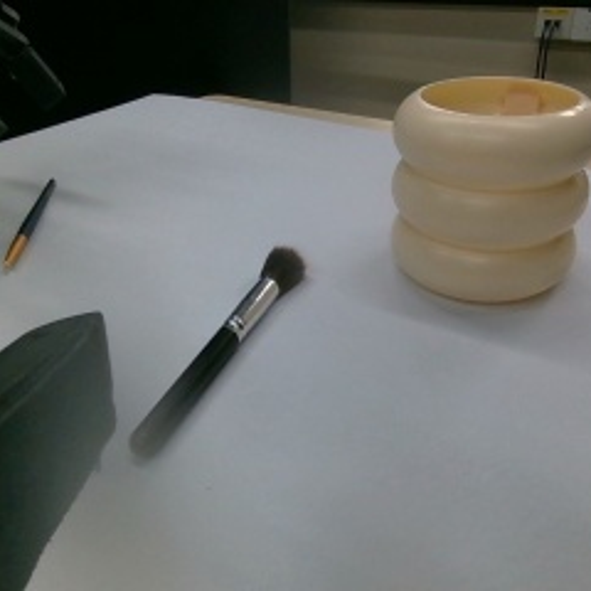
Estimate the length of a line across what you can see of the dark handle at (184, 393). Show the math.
True size ≈ 7.0 cm
Endpoints: (135, 453), (233, 336)
Size in pixels = √((233 - 135)² + (453 - 336)²) = 153 px
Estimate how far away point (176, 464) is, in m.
0.211
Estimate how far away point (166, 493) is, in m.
0.200
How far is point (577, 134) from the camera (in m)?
0.241
